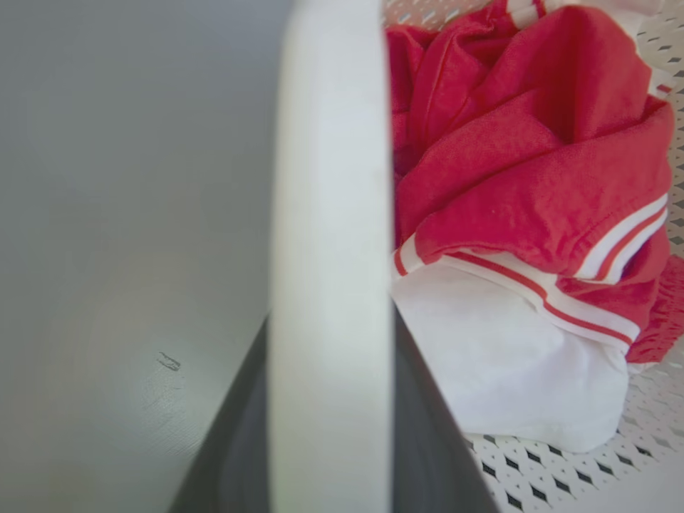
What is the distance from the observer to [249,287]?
0.274 meters

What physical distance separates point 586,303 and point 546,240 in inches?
2.08

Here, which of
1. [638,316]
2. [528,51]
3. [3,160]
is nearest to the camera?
[528,51]

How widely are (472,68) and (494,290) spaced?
0.084 m

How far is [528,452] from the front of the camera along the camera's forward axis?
0.160m

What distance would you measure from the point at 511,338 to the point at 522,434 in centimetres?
4.8

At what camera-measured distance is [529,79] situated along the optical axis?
121 mm

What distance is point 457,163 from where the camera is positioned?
0.395 ft

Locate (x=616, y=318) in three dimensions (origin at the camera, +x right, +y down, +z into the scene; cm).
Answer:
(11.2, 2.5, 14.6)

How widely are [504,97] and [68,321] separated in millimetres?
362

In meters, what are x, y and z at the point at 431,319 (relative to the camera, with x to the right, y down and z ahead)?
(0.035, 0.025, 0.141)

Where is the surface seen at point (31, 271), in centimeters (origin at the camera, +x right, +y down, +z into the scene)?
(-26.7, 1.4, 27.7)

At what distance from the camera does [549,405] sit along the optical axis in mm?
150

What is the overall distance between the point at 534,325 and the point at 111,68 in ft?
1.190

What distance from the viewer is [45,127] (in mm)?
267

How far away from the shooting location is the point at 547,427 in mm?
153

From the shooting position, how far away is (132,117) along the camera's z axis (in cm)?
28.6

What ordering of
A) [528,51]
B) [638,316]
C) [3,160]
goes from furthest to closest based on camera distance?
[3,160], [638,316], [528,51]

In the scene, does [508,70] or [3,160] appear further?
[3,160]

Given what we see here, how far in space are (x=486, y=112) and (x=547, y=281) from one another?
0.065 metres

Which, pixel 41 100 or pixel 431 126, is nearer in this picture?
pixel 431 126

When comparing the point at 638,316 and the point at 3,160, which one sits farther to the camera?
the point at 3,160

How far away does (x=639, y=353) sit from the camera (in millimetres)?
170
